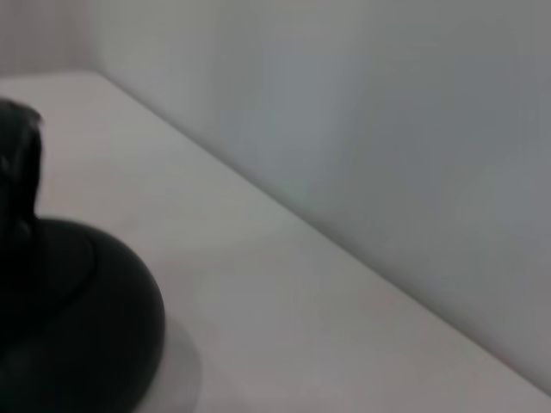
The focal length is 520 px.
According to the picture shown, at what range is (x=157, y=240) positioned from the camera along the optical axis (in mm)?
397

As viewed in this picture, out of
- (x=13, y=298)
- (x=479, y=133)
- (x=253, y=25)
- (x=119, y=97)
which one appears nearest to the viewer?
(x=13, y=298)

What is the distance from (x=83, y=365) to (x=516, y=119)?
0.243 metres

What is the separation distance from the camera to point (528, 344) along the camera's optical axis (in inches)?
12.79

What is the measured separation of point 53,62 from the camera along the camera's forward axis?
80.0 cm

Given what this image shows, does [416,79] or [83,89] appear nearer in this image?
[416,79]

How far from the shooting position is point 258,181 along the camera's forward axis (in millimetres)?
494

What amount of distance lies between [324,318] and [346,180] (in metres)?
0.112

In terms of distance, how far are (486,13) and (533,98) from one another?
51 mm

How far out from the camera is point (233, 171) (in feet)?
1.647

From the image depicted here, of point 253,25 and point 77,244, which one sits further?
point 253,25

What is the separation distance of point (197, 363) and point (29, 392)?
0.388 feet

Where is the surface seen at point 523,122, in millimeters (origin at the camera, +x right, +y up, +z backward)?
(129, 45, -279)

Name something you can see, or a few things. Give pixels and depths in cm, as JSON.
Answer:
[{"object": "teapot", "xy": [77, 328], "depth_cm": 21.1}]

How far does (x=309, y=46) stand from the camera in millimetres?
385

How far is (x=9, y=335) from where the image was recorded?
0.195 metres

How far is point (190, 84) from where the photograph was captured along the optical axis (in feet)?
1.759

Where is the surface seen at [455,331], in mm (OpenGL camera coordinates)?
(114, -82, -346)
